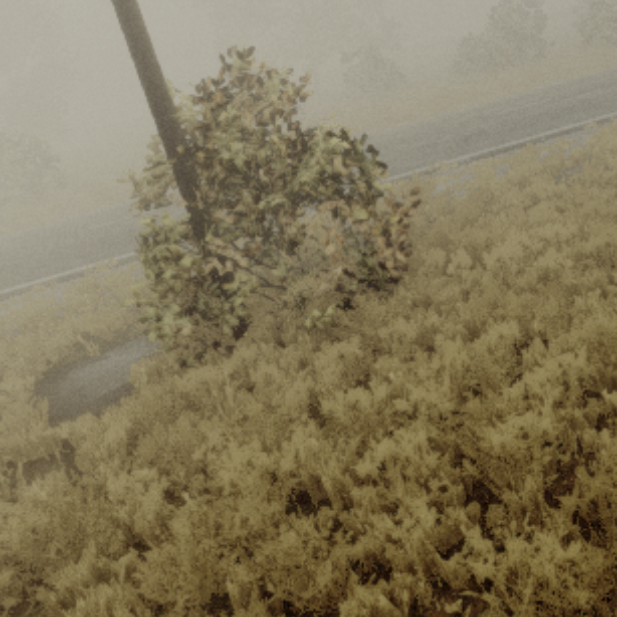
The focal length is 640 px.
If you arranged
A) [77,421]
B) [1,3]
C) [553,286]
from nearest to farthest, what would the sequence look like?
[553,286] < [77,421] < [1,3]

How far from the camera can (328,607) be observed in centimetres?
506

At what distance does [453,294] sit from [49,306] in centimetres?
754

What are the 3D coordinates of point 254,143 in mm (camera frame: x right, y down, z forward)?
(-657, -2125, 8218)

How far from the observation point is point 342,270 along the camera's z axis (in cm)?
839

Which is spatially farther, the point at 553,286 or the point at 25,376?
the point at 25,376

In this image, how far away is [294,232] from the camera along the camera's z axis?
8.43m

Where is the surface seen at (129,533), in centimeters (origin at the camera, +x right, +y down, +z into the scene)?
(-144, 184, 649)

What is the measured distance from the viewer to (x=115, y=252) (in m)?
15.4

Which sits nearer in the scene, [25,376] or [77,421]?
[77,421]

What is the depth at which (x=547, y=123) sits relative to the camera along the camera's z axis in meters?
15.0

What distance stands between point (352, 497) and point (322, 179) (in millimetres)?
3994

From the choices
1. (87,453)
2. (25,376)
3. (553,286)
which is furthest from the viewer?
(25,376)

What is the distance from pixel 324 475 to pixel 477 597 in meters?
1.71

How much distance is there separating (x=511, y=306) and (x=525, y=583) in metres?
3.40

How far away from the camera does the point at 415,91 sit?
1132 inches

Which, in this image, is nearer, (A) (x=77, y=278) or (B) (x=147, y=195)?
(B) (x=147, y=195)

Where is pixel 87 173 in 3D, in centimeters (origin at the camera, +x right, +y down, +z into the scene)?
(-961, -631, 3068)

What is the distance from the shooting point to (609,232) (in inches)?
292

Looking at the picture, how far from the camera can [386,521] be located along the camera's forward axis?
5.21 m

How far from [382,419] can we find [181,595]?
205 centimetres

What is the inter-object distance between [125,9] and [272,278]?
436 cm
